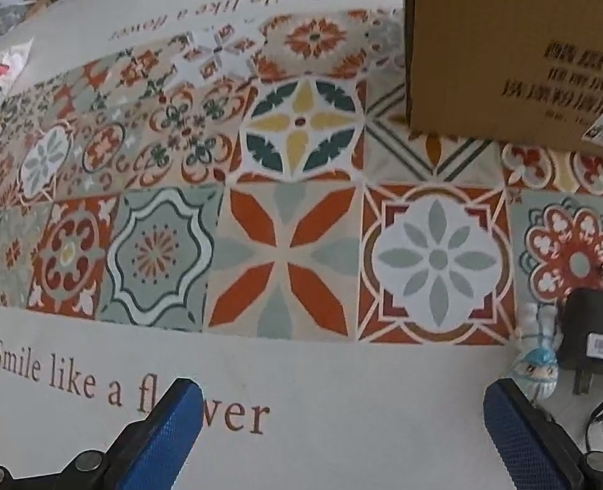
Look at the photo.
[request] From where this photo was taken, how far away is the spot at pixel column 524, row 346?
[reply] I'd say 16.4 cm.
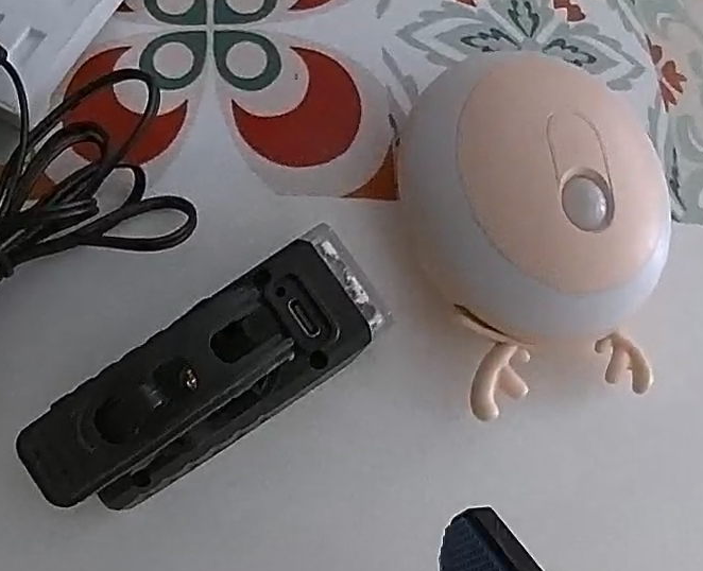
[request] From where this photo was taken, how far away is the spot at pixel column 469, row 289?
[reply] I'd say 13.7 cm.
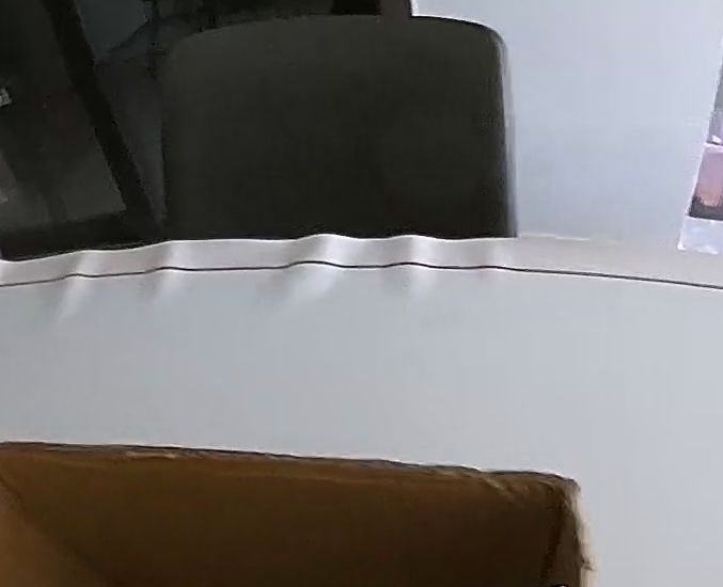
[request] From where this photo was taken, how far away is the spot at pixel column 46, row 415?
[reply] I'd say 44.6 cm.
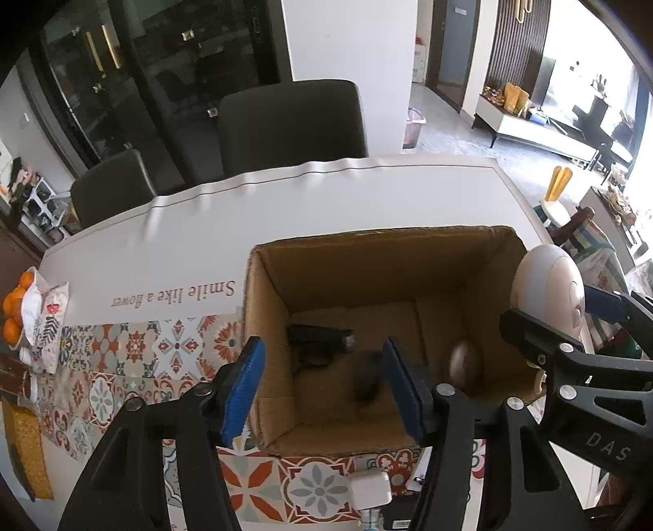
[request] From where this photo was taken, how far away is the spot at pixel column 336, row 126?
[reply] I'd say 54.3 cm.
